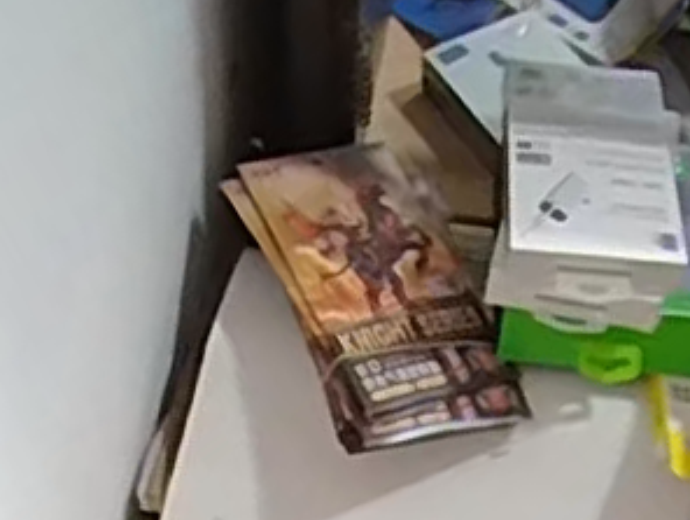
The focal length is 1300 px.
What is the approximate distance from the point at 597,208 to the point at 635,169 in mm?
51

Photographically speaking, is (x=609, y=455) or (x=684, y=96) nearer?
(x=609, y=455)

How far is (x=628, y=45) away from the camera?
105.8 cm

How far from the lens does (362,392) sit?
778mm

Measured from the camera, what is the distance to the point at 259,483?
2.734 feet

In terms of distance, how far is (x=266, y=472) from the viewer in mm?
834

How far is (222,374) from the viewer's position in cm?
84.6

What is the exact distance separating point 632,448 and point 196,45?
1.208 ft

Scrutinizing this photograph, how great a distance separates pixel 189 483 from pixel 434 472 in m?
0.158

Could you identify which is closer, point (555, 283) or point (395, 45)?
point (555, 283)

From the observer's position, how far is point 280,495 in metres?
0.831

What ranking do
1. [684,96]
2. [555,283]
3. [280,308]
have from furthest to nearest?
[684,96] > [280,308] > [555,283]

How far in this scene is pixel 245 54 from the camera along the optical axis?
0.885 meters

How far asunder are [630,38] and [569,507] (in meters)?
0.428

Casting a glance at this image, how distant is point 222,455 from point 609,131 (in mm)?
327

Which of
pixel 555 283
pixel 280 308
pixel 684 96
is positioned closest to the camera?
pixel 555 283

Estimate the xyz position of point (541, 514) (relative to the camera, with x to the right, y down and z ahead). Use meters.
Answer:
(0.124, 0.160, 0.809)

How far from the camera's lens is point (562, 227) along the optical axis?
2.517 feet

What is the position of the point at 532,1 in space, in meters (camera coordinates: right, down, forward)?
(0.157, -0.217, 1.091)

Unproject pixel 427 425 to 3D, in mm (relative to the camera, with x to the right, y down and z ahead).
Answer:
(50, 101, 788)

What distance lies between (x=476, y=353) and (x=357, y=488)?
11.5 cm

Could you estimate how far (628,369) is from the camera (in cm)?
80.5
